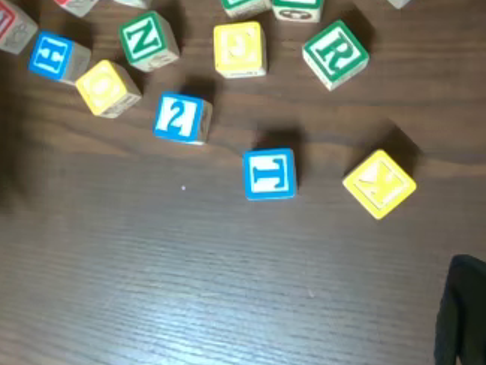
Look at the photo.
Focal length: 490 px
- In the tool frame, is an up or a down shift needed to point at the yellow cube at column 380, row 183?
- down
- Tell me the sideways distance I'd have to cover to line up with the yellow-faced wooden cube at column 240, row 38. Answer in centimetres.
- 3.6 centimetres right
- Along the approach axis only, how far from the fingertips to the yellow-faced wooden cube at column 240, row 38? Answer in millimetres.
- 239 millimetres
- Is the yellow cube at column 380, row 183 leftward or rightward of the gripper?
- right
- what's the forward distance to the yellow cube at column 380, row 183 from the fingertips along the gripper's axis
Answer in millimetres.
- 175 millimetres
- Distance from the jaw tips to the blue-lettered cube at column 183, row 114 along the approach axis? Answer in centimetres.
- 22.5 centimetres
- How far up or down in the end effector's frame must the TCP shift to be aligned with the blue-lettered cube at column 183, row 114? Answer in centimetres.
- 5.0 centimetres down
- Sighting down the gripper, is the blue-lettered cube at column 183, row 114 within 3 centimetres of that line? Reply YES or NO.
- NO
